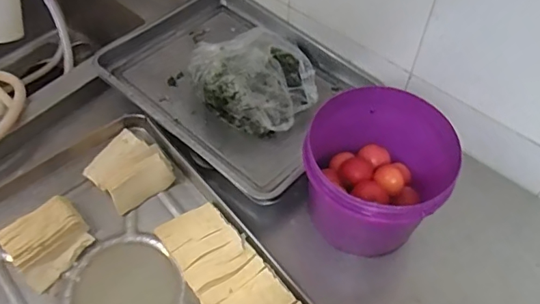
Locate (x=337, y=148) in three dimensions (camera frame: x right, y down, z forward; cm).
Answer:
(12.0, -0.7, 88.5)

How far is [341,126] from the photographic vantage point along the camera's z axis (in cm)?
84.2

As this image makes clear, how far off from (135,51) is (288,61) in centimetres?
32.6

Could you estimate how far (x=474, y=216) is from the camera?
0.88m

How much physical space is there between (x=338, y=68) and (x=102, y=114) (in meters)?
0.50

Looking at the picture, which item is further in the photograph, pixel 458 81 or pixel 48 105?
pixel 48 105

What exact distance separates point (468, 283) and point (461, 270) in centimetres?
2.3

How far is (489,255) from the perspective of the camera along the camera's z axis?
849 millimetres

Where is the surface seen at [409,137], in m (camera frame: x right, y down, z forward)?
(0.250, -0.026, 0.895)

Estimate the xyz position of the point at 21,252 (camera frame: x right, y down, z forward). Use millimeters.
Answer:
(-398, 161, 797)

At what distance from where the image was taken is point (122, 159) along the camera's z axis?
0.90 meters

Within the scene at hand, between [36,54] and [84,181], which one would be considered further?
[36,54]

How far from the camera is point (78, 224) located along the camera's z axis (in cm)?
83.7

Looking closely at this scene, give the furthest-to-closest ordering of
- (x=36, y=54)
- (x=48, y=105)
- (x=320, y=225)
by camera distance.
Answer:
1. (x=36, y=54)
2. (x=48, y=105)
3. (x=320, y=225)

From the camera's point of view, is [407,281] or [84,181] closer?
[407,281]

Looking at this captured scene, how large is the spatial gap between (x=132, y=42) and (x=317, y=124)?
469mm

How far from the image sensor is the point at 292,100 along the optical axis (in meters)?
0.94

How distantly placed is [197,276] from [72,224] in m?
0.23

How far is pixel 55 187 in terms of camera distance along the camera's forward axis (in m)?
0.90

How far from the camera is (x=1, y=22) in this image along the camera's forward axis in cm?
121.3

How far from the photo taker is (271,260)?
805mm

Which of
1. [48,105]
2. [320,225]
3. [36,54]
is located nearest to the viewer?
[320,225]

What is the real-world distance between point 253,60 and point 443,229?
1.498 ft
